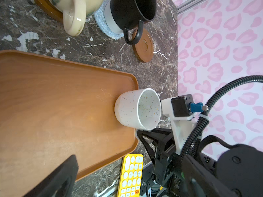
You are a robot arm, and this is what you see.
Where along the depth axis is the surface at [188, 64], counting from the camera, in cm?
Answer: Maybe 66.4 centimetres.
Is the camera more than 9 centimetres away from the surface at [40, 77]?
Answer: yep
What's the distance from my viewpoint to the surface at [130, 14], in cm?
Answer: 22.7 centimetres or so.
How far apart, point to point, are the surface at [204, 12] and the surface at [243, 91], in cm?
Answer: 42.9 centimetres
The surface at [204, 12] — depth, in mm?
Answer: I'd say 605 millimetres.
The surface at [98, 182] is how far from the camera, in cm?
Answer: It's about 26.7 centimetres away.
